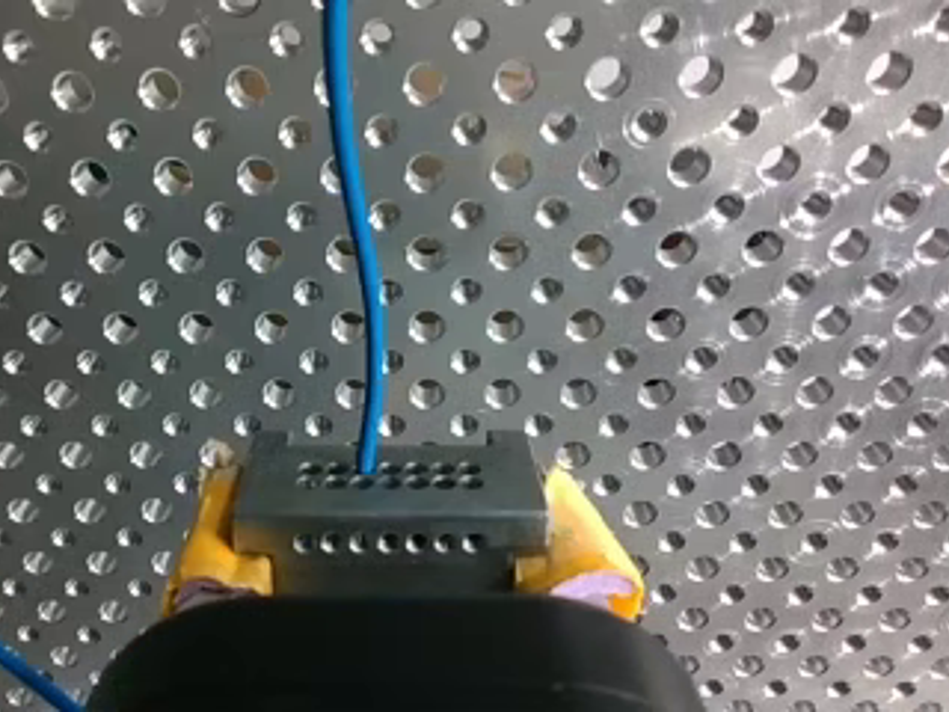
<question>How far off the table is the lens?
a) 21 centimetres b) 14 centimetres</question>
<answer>a) 21 centimetres</answer>
